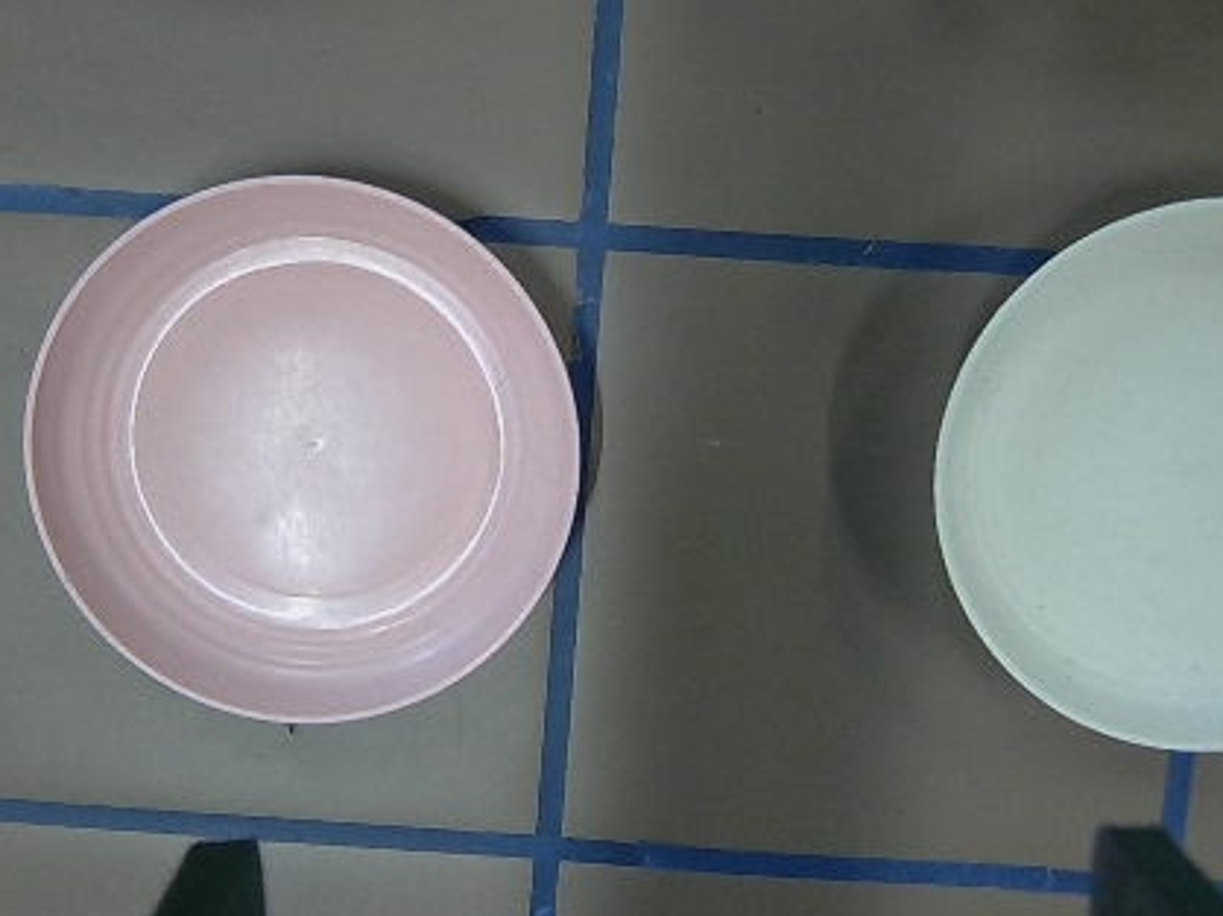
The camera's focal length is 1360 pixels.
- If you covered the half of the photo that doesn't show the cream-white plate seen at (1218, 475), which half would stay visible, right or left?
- Right.
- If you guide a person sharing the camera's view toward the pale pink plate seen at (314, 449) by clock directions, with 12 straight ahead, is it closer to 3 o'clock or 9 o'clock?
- 9 o'clock.
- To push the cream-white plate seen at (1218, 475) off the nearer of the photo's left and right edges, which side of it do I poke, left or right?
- Left.
